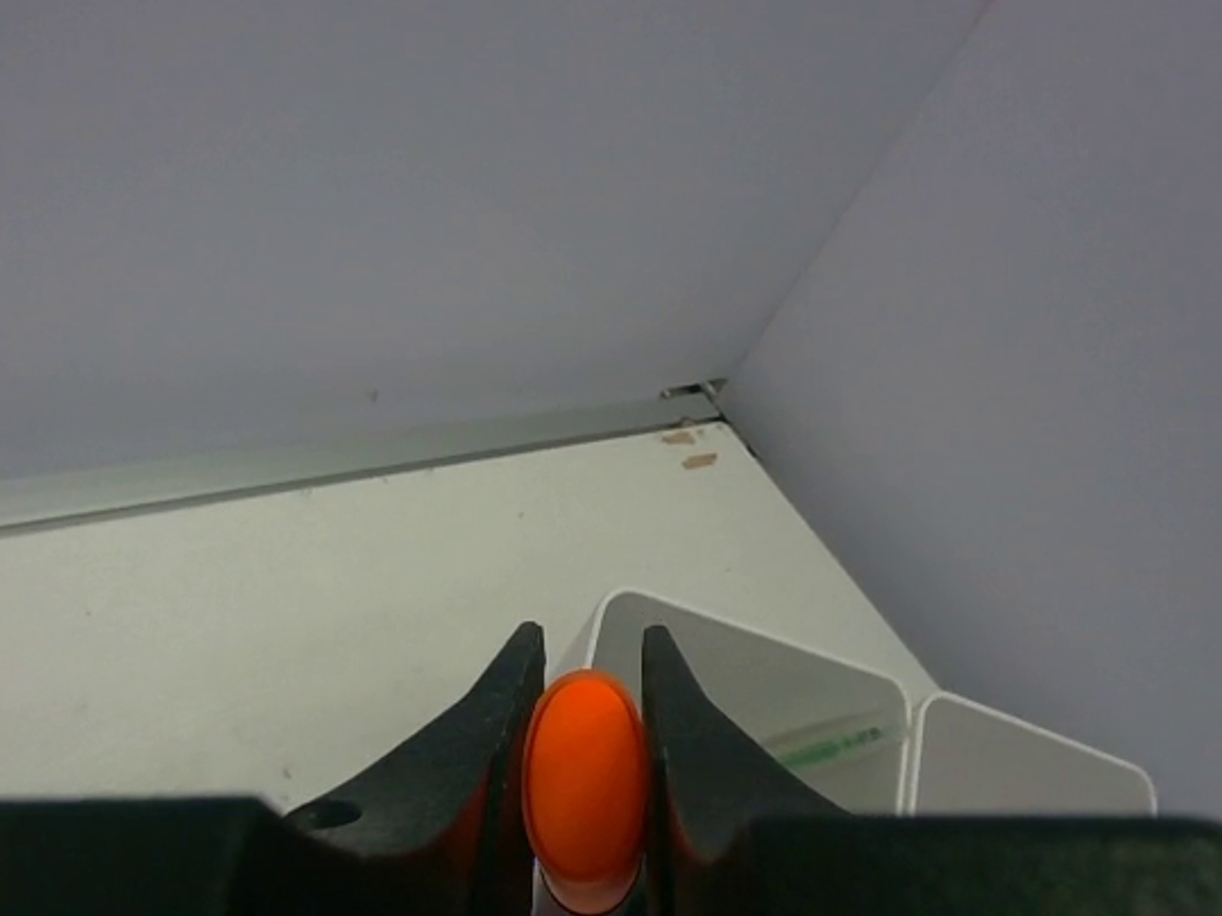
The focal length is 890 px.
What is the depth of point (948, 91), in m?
0.473
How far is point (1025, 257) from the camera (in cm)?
46.0
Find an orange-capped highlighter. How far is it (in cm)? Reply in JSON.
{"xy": [586, 756], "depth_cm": 10.9}
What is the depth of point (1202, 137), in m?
0.396
